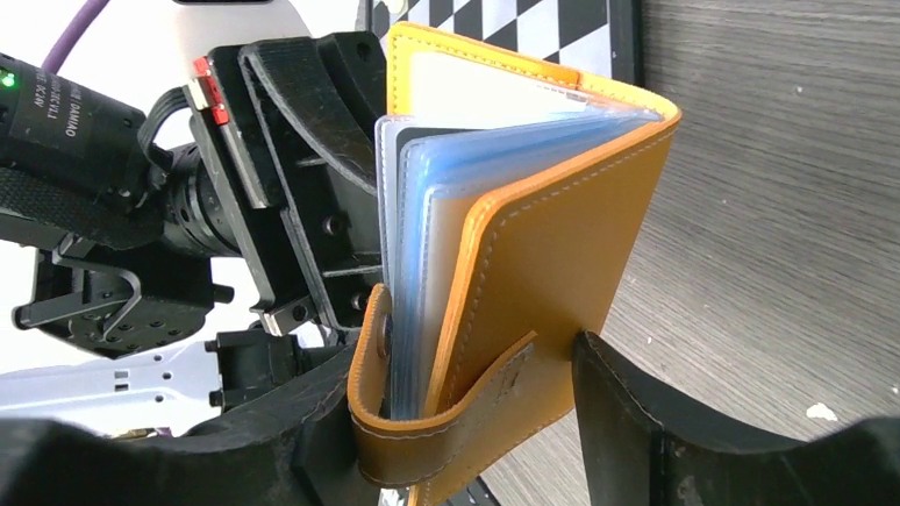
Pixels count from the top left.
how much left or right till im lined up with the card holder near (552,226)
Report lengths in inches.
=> right 0.6 in
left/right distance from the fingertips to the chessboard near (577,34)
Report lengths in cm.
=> right 4.7 cm
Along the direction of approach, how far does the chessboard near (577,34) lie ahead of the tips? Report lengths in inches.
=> roughly 7.8 in
